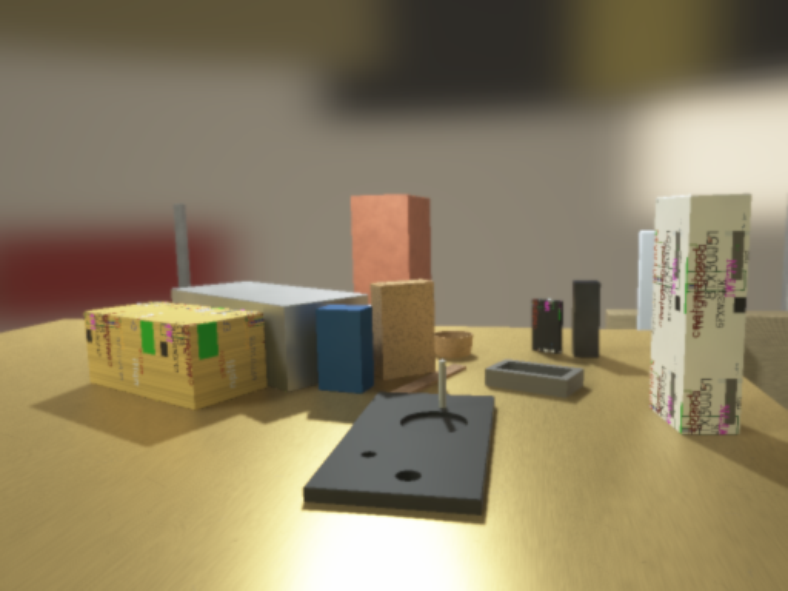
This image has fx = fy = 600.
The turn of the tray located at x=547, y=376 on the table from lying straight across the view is 35°.
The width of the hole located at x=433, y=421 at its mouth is 48 millimetres.
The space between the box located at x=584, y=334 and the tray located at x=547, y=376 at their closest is 102 millimetres.
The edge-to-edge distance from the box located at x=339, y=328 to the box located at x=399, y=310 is 20 millimetres.
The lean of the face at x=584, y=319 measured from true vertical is 0°.
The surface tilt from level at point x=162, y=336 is 90°.
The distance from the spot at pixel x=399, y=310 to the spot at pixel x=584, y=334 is 213 millimetres.
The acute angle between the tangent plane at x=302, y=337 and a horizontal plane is 90°.
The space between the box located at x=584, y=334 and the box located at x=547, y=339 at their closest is 10 millimetres.
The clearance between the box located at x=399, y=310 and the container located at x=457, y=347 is 47 millimetres.
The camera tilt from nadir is 83°.
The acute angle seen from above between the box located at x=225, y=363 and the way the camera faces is 54°.
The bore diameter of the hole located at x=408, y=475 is 15 millimetres.
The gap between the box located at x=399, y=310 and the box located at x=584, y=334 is 162 millimetres.
